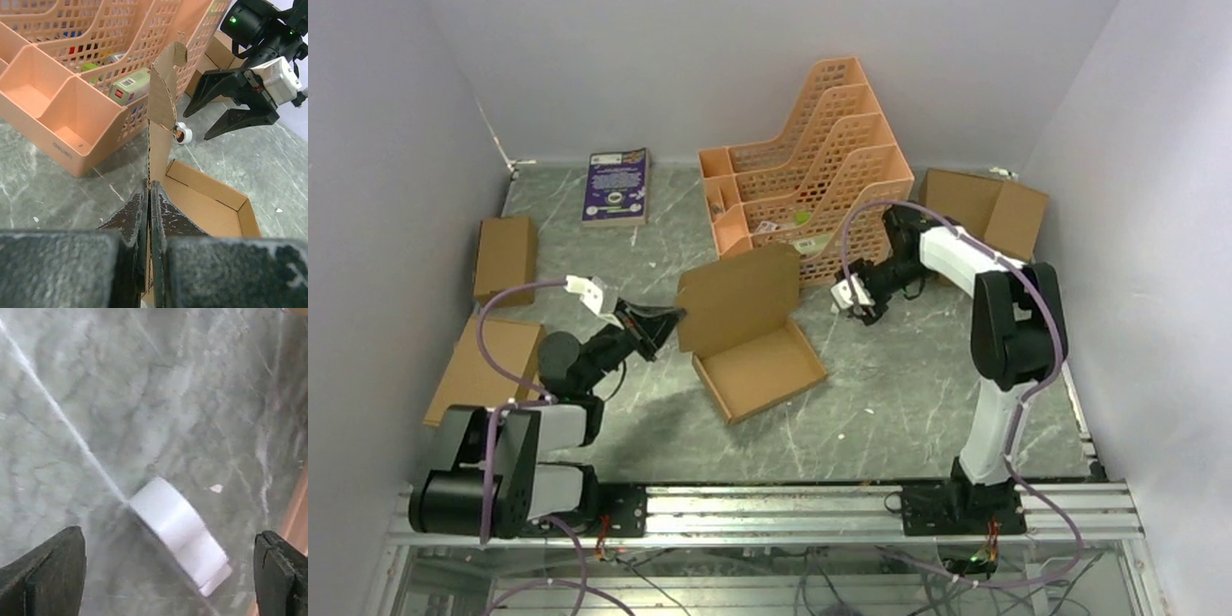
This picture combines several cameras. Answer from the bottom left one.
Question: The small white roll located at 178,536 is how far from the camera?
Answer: The depth is 16 centimetres.

